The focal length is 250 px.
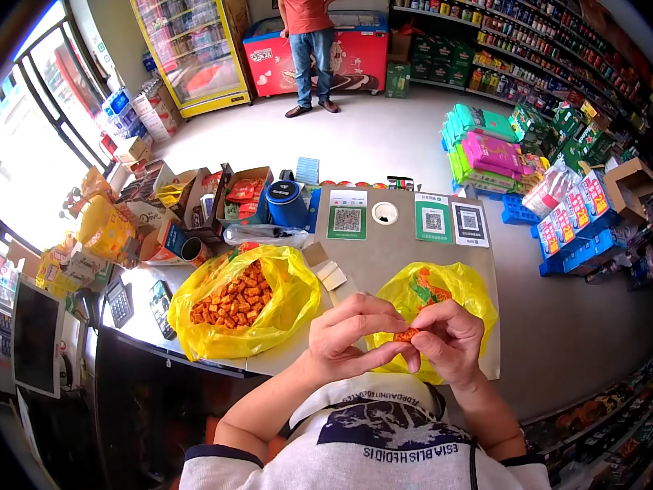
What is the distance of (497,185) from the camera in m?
1.445

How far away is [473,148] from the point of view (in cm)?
134.7

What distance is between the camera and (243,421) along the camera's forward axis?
0.256 m

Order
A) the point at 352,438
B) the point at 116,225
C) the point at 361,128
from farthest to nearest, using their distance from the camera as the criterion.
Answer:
1. the point at 361,128
2. the point at 116,225
3. the point at 352,438

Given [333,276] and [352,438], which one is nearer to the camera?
[352,438]

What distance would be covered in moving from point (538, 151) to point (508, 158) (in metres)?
0.800

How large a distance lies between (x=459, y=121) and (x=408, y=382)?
1.778 m

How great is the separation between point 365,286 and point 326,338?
359mm

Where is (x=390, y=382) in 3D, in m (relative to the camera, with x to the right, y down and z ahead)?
(0.103, 0.225, 0.361)

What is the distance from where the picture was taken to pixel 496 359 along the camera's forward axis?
1.485 feet

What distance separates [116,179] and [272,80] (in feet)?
5.332

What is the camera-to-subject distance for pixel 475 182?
1452mm

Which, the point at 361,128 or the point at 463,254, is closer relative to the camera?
the point at 463,254

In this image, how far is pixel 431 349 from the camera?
188mm

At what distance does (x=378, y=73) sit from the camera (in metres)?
1.880

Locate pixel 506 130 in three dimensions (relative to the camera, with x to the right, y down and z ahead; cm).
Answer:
(125.3, -84.3, 131.8)

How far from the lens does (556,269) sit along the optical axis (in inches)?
50.20

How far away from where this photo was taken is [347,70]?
71.89 inches

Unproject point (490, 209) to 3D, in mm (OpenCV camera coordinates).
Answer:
(1220, -288, 1587)

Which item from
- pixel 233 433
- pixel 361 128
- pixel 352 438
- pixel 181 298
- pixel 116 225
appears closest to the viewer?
pixel 352 438

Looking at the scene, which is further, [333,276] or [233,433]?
[333,276]

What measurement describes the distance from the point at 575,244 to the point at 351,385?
1.791m

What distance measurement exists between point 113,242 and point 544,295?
8.492 ft
